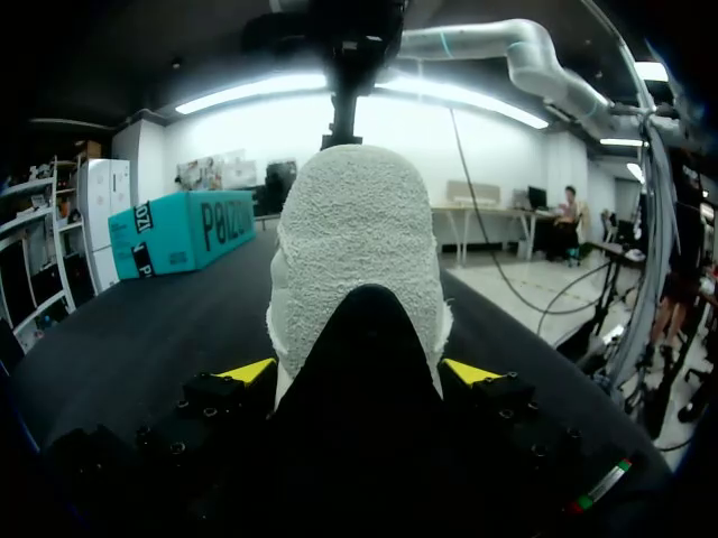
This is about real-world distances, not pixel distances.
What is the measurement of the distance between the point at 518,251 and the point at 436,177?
176.0cm

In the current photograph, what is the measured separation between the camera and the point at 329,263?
8.6 cm

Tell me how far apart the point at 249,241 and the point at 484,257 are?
134.15 inches

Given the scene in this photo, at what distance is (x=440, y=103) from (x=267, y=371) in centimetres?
398.2

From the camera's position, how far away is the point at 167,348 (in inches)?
6.01

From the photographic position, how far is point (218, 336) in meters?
0.178

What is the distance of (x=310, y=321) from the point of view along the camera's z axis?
0.086 metres

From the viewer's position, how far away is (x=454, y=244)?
3453 mm

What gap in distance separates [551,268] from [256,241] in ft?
12.176

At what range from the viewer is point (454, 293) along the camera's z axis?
253 mm

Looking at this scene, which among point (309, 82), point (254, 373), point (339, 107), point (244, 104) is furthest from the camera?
point (244, 104)

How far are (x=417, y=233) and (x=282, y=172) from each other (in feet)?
9.284

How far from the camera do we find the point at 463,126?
9.589ft

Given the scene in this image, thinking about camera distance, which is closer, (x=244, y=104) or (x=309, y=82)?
(x=309, y=82)

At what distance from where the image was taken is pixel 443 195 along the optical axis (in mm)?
3213

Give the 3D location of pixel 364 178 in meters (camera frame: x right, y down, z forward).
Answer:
(0.002, -0.037, 0.086)

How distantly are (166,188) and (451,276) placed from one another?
404.8cm

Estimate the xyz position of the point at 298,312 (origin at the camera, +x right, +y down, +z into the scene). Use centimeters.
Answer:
(-2.3, 1.4, 8.7)

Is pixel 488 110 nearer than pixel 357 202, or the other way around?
pixel 357 202

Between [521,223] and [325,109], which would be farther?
[521,223]

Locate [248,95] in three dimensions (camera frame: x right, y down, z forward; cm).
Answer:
(-157.3, -253.3, 235.6)

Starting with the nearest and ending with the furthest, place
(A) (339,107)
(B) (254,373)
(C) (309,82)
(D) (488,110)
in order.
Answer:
(B) (254,373) → (A) (339,107) → (C) (309,82) → (D) (488,110)

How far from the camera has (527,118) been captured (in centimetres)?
262.3
